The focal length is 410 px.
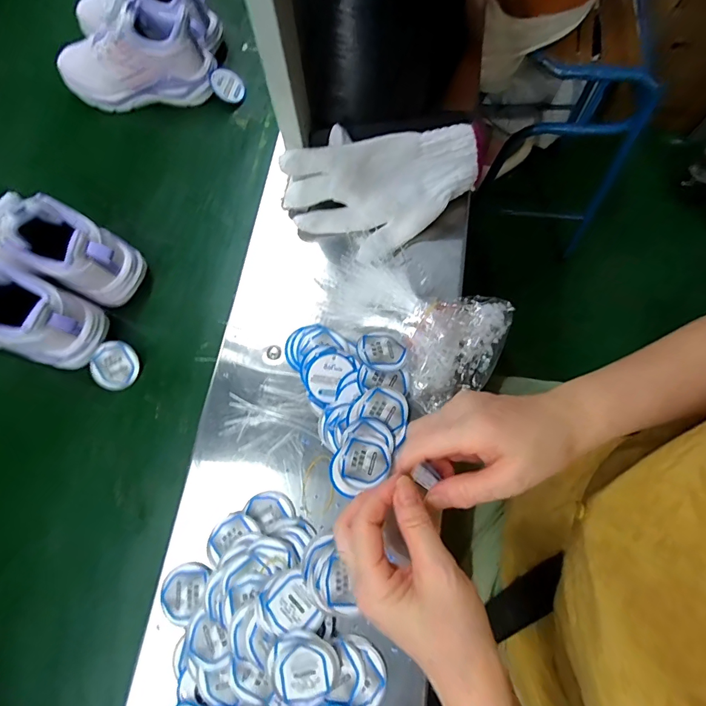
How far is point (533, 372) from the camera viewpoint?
1.27 m

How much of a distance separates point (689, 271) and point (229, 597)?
5.491ft

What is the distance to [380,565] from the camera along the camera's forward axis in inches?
9.94

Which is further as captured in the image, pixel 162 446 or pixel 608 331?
pixel 608 331

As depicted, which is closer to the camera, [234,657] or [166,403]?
[234,657]

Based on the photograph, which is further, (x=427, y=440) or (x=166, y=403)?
(x=166, y=403)

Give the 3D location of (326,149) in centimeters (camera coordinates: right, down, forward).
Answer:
(-2.6, -20.2, 40.2)

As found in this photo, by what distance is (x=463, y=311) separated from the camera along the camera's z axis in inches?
15.76

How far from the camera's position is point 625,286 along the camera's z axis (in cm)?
139.2

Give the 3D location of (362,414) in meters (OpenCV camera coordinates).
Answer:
(0.008, 0.055, 0.377)

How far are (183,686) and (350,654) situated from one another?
13.8 centimetres

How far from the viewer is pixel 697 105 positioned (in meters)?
1.25

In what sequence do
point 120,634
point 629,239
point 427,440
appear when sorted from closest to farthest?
point 427,440, point 120,634, point 629,239

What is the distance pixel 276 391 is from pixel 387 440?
0.12 m

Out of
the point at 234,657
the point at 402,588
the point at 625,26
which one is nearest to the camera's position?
the point at 402,588

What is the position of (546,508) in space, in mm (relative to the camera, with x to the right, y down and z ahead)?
(178, 143, 394)

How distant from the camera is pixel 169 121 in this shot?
565 mm

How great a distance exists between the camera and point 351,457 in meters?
0.37

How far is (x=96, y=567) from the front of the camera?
1.322ft

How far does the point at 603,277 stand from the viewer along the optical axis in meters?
1.40

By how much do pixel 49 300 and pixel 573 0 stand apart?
3.474ft

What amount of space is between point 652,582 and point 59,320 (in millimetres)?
486

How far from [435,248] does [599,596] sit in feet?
1.08
